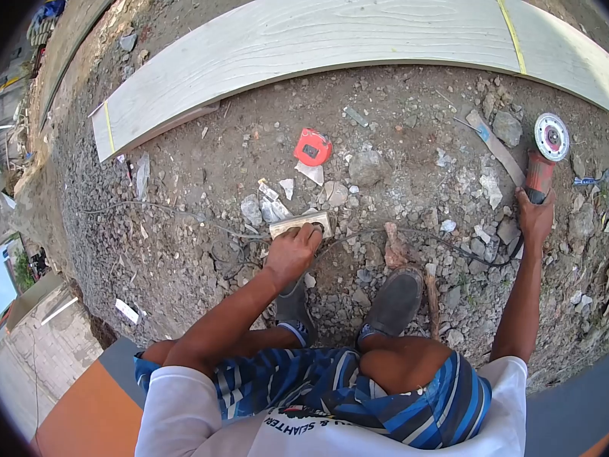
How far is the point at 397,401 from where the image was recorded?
144 millimetres

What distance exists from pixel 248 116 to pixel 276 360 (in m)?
0.58

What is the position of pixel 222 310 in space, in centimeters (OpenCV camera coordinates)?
(-14.3, 14.0, 36.8)

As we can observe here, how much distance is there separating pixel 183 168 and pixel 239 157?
24.3 centimetres

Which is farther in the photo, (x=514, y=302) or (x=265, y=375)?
(x=265, y=375)

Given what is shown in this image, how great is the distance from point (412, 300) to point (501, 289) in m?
0.26

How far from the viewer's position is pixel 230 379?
1.210 ft

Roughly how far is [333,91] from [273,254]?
0.37m

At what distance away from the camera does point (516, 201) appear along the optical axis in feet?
1.23

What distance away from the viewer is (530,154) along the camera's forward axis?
11.84 inches

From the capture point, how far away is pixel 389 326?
1.525 feet

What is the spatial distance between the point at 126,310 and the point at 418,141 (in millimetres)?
1678

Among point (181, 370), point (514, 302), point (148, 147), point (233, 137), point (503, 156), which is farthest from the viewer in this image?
point (148, 147)

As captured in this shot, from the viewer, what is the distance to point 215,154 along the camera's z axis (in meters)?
0.61

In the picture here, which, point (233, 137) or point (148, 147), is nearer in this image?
point (233, 137)

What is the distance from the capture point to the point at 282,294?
58.9 centimetres

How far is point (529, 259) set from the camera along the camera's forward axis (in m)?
0.28

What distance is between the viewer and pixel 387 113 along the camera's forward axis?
1.386 ft

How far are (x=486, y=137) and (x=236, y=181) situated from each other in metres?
0.64

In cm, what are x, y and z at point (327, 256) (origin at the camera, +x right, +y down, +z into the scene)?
(5.6, 7.0, 57.1)

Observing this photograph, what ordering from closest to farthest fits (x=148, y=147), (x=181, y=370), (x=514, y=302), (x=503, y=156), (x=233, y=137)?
(x=181, y=370) < (x=514, y=302) < (x=503, y=156) < (x=233, y=137) < (x=148, y=147)

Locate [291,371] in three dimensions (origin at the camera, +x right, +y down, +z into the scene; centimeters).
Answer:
(-3.0, 29.4, 41.6)

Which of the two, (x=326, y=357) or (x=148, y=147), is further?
(x=148, y=147)
